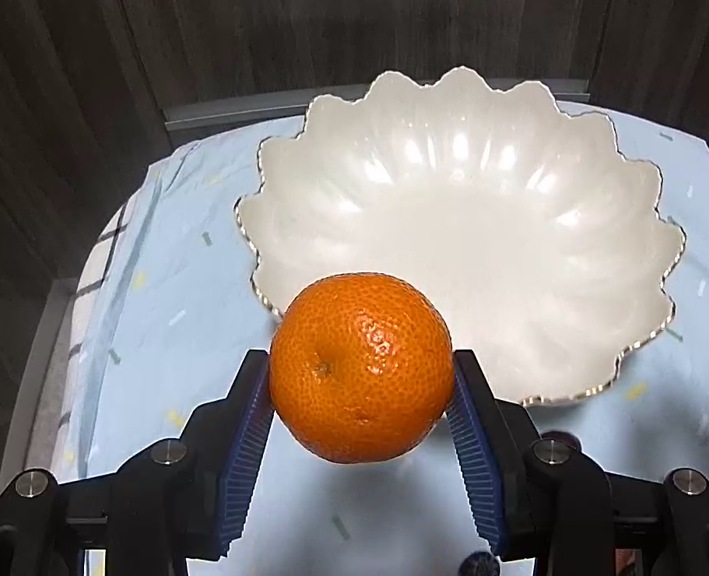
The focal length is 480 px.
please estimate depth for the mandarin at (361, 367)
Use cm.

9.9

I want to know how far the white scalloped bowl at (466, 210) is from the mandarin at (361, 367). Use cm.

28.0

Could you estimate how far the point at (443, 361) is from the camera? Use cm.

10.5

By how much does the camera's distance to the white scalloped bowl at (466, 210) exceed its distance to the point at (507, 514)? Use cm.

29.1

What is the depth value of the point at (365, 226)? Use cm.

35.0

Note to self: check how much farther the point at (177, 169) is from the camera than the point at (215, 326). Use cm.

9.4

